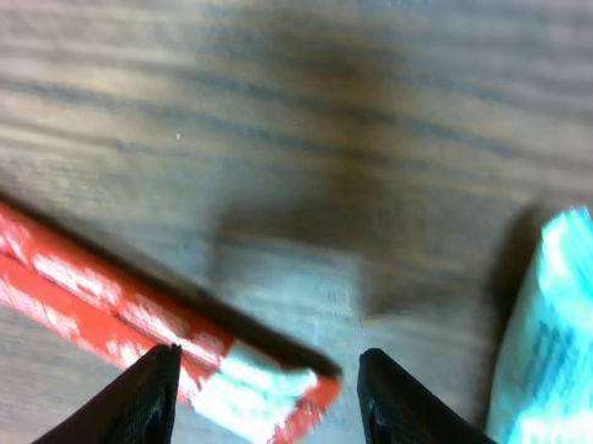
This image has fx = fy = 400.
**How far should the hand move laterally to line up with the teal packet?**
2.5 inches right

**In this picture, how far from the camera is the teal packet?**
3.1 inches

